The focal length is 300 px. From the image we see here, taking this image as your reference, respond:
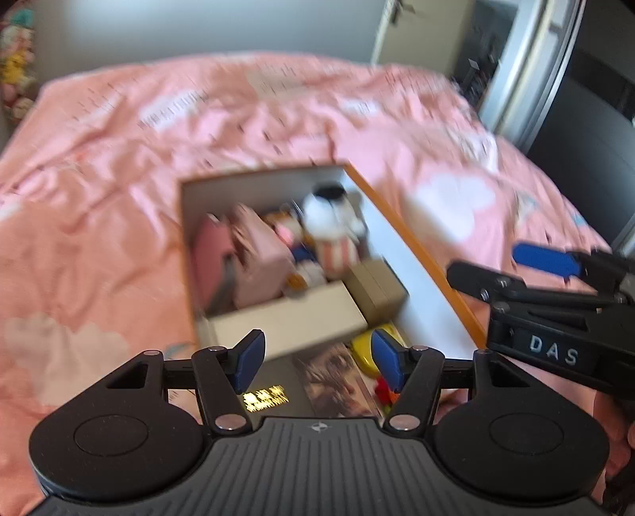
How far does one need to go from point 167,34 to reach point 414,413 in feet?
6.671

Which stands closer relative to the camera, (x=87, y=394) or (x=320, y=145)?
(x=87, y=394)

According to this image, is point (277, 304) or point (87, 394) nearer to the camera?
point (87, 394)

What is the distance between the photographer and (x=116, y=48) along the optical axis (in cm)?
109.3

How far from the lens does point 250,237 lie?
296mm

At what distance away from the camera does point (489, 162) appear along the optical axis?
0.572 meters

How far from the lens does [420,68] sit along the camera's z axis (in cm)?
181.9

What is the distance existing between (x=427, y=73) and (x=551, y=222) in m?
1.137

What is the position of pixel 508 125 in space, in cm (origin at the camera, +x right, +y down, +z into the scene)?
(131.8, -97.2, 158.1)

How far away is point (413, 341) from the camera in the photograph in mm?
314

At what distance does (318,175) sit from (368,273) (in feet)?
0.473

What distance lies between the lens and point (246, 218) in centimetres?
31.3

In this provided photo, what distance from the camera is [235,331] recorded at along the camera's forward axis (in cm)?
27.9

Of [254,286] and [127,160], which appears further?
[127,160]

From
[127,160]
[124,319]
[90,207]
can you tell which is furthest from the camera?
[127,160]

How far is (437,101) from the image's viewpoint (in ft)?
2.920

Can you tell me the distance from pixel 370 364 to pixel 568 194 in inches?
75.00

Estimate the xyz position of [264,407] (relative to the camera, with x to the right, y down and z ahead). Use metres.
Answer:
(-0.046, 0.121, 0.229)

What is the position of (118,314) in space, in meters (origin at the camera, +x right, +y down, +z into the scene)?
(-0.218, 0.054, 0.266)

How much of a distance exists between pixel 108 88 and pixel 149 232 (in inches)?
30.17

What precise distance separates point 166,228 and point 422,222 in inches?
13.22

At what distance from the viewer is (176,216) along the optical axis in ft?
1.195

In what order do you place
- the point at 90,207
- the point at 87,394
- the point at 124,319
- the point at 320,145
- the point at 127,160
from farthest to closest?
the point at 320,145, the point at 127,160, the point at 90,207, the point at 124,319, the point at 87,394
